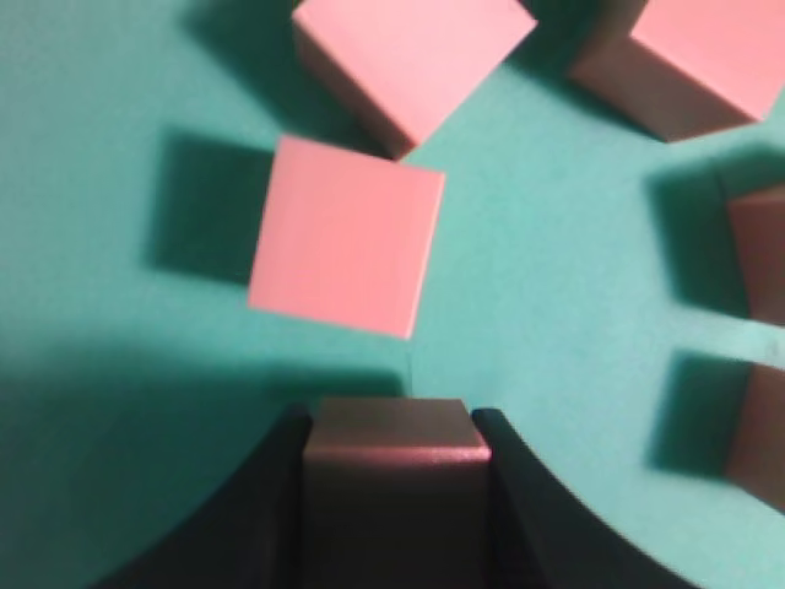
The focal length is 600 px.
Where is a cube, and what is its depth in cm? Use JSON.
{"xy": [396, 473], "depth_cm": 9.6}
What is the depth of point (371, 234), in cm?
10.4
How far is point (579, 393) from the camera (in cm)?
14.3
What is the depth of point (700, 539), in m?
0.149
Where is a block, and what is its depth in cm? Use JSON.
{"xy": [350, 217], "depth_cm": 10.4}
